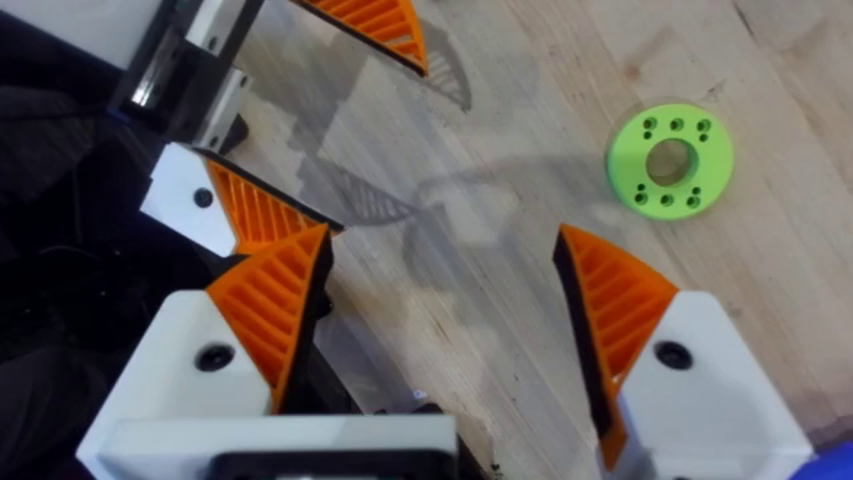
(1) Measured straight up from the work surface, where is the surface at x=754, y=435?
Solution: Its height is 34.6 cm.
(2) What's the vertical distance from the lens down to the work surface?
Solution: It's 42.4 cm up.
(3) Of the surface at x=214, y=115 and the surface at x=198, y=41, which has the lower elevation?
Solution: The surface at x=214, y=115 is lower.
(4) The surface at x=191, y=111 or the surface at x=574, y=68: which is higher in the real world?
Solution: The surface at x=191, y=111 is higher.
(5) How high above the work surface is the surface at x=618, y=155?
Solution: It's 1.9 cm up.
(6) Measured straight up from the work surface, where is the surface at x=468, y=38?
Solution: Its height is 0.0 cm.
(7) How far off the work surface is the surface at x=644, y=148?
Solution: Its height is 2.0 cm.
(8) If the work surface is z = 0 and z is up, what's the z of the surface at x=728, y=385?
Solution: It's 33.7 cm up.
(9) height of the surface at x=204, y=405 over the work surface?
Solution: It's 35.4 cm up.
